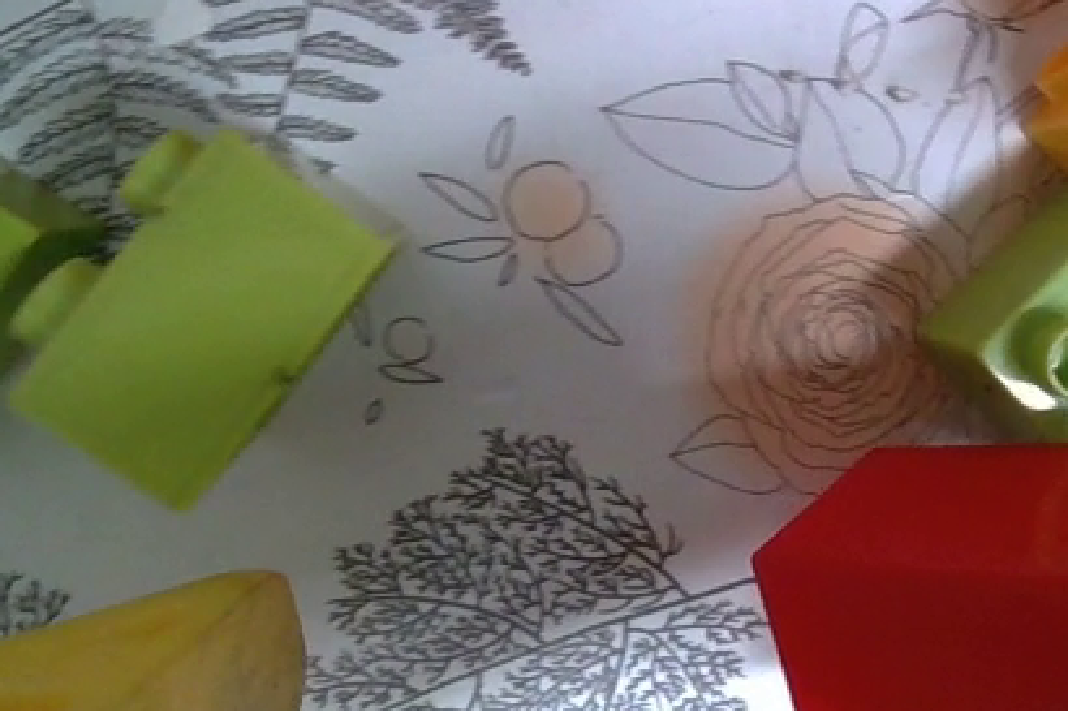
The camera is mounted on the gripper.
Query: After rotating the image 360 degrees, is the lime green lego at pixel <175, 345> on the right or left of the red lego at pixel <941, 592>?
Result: left
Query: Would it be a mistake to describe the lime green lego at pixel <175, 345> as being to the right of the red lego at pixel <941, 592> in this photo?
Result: yes
